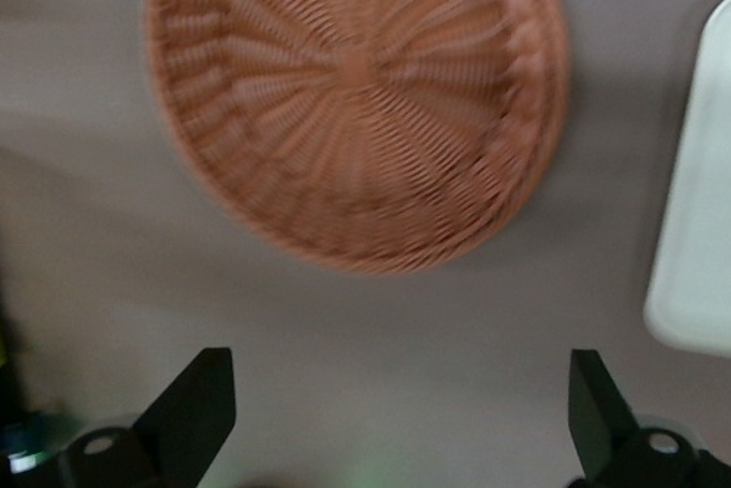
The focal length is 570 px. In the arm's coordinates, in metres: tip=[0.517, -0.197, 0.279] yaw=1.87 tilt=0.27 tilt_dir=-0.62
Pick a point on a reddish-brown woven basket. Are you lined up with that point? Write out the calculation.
Reddish-brown woven basket: at (358, 31)
Where the gripper would land: (505, 134)
Offset right in the image ≈ -0.107 m
Offset up in the image ≈ 0.067 m
Image right, in the arm's axes = (cos(yaw), sin(yaw)) = (cos(1.87), sin(1.87)) = (-0.295, 0.956)
Image up, in the arm's axes = (-sin(yaw), cos(yaw)) = (-0.956, -0.295)
Move = offset right * image right + offset up * image up = -0.107 * (-0.295, 0.956) + 0.067 * (-0.956, -0.295) = (-0.032, -0.122) m
Goal = tip + move = (0.517, -0.197) + (-0.032, -0.122) = (0.485, -0.319) m
Length of the move = sqrt((-0.032)^2 + (-0.122)^2) = 0.126 m
Lined up (within 0.02 m)? 0.126 >= 0.02, so no
